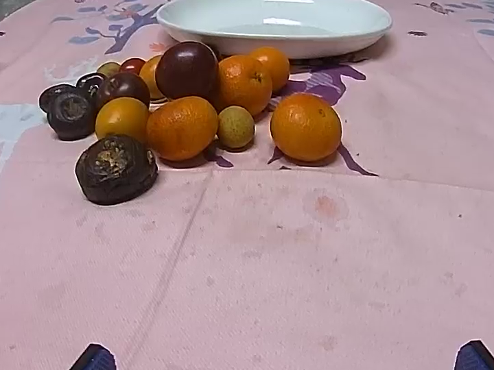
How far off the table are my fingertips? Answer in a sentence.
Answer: To bring its tips level with the table, the hand must descend 2.2 cm.
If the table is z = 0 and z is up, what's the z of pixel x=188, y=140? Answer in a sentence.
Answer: Pixel x=188, y=140 is 1.7 cm above the table.
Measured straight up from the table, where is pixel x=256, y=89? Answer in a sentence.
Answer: Relative to the table, the height of pixel x=256, y=89 is 2.3 cm.
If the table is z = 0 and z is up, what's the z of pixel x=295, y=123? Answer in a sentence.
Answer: Pixel x=295, y=123 is 2.2 cm above the table.
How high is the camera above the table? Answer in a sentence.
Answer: The camera is 13.5 cm above the table.
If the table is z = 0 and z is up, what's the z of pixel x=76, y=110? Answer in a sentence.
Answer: Pixel x=76, y=110 is 1.8 cm above the table.
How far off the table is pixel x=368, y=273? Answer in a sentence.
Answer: Measured up from the table, pixel x=368, y=273 is at 0.0 cm.
